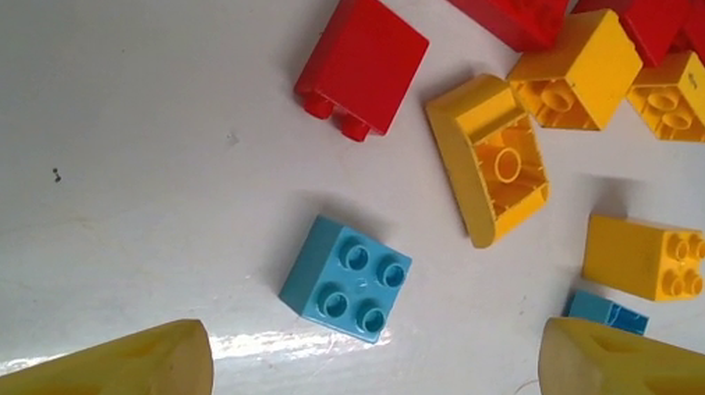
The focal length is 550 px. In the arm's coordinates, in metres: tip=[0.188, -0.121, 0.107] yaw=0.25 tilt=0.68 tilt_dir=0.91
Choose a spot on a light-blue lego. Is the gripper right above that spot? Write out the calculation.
Light-blue lego: at (344, 277)
Going straight down, the gripper lands at: (214, 244)
Gap right in the image ≈ 0.036 m
Gap up in the image ≈ -0.012 m
Image right, in the arm's axes = (cos(yaw), sin(yaw)) = (cos(0.25), sin(0.25)) = (0.969, 0.247)
Image up, in the arm's axes = (-sin(yaw), cos(yaw)) = (-0.247, 0.969)
Move = gap right × image right + gap up × image up = 0.036 × (0.969, 0.247) + (-0.012) × (-0.247, 0.969) = (0.038, -0.003) m
Goal = tip + move = (0.188, -0.121) + (0.038, -0.003) = (0.226, -0.124) m
Length of the move = √(0.038² + (-0.003)²) = 0.038 m
Lined up (within 0.02 m)? 0.038 ≥ 0.02, so no
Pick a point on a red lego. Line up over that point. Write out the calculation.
Red lego: at (361, 64)
Going straight down, the gripper lands at: (214, 244)
Gap right in the image ≈ 0.045 m
Gap up in the image ≈ 0.057 m
Image right, in the arm's axes = (cos(yaw), sin(yaw)) = (cos(0.25), sin(0.25)) = (0.969, 0.247)
Image up, in the arm's axes = (-sin(yaw), cos(yaw)) = (-0.247, 0.969)
Move = gap right × image right + gap up × image up = 0.045 × (0.969, 0.247) + 0.057 × (-0.247, 0.969) = (0.030, 0.066) m
Goal = tip + move = (0.188, -0.121) + (0.030, 0.066) = (0.218, -0.055) m
Length of the move = √(0.030² + 0.066²) = 0.072 m
Lined up already (within 0.02 m)? 0.072 ≥ 0.02, so no
